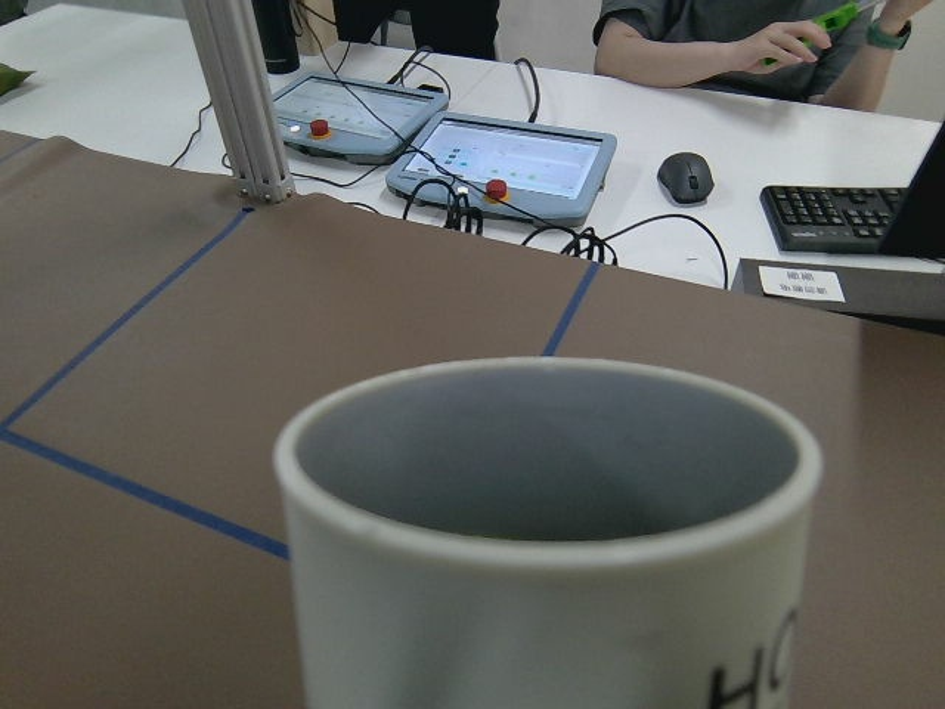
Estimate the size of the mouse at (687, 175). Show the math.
Physical size: about 6.6 cm
Endpoints: (668, 191), (706, 162)
Size in pixels = sqrt((706 - 668)^2 + (191 - 162)^2) = 48 px
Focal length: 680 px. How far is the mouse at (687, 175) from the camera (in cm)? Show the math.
Depth = focal length * physical size / size in pixels = 680 * 6.6 / 48 = 93.5 cm
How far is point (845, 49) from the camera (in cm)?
119.9
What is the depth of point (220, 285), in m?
0.700
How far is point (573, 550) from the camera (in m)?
0.073
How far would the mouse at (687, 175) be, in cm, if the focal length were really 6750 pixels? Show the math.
Depth = focal length * physical size / size in pixels = 6750 * 6.6 / 48 = 928.1 cm
